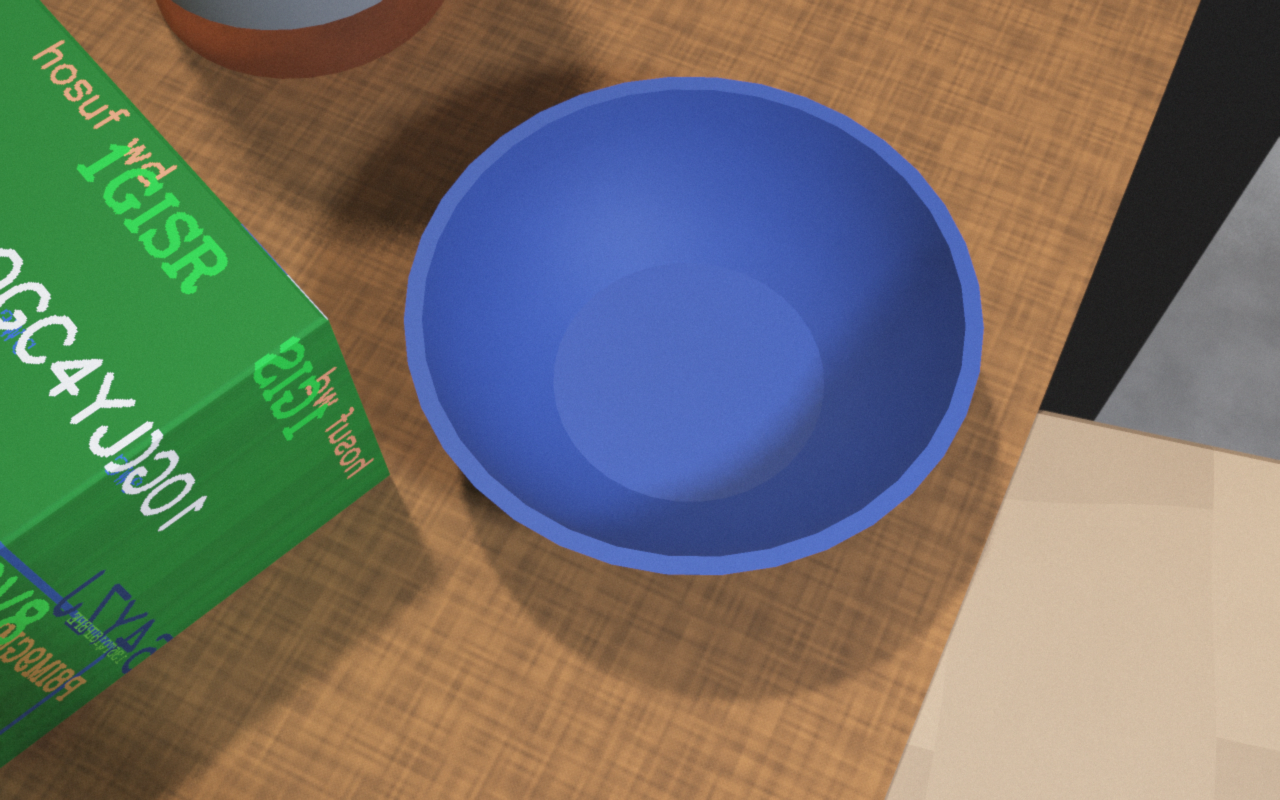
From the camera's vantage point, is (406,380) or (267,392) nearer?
(267,392)

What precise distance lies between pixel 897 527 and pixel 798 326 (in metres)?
0.042

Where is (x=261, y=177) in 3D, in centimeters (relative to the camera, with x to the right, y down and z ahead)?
(-7.7, -4.5, 28.3)

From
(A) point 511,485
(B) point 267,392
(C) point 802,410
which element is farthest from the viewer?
(C) point 802,410

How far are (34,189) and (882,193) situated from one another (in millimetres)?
141

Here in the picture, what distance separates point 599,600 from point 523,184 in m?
0.077

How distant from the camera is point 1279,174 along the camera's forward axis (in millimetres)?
1126

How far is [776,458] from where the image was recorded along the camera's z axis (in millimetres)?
249

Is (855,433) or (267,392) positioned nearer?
(267,392)

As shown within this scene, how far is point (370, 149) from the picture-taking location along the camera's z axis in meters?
0.286

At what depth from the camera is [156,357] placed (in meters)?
0.198

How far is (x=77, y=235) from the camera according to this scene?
0.682 ft

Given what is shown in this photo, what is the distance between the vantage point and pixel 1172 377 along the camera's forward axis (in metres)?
1.041

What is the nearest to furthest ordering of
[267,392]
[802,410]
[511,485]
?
[267,392]
[511,485]
[802,410]

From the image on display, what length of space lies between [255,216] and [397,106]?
0.126 ft

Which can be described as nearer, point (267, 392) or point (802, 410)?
point (267, 392)

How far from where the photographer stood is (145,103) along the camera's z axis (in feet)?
0.956

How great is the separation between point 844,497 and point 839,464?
0.039ft

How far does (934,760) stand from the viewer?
0.753 ft

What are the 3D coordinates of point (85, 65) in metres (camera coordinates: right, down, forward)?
(-0.089, -0.054, 0.223)

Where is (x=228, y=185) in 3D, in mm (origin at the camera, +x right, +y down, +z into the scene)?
(-84, -44, 282)

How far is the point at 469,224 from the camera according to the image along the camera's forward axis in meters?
0.246

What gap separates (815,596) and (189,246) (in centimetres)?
11.8
